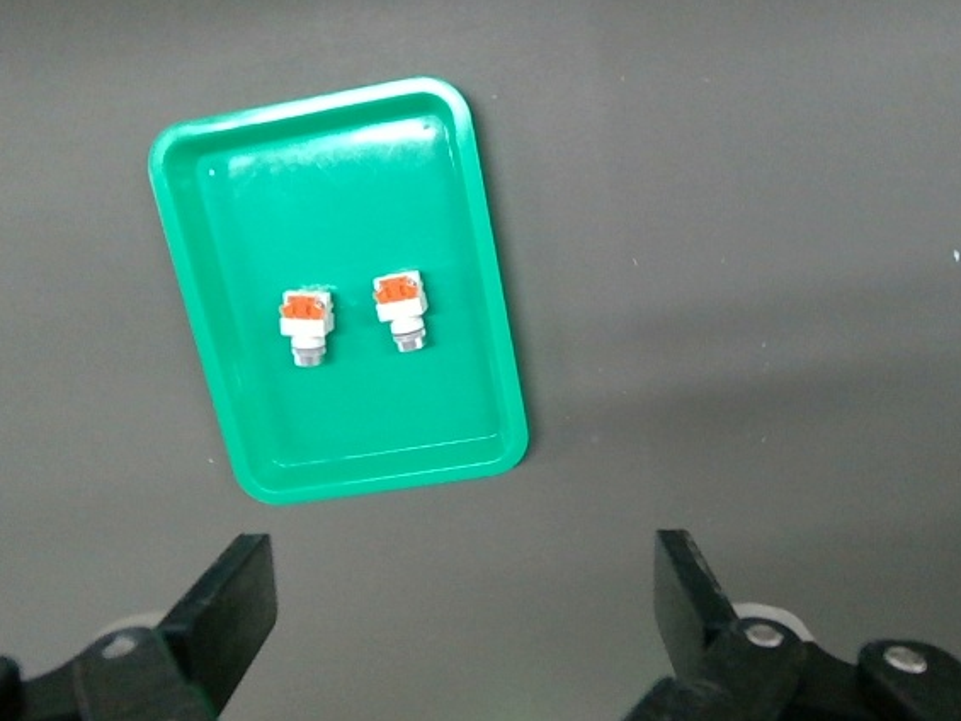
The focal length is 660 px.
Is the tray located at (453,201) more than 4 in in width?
Yes

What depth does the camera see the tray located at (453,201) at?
I'd say 548 mm.

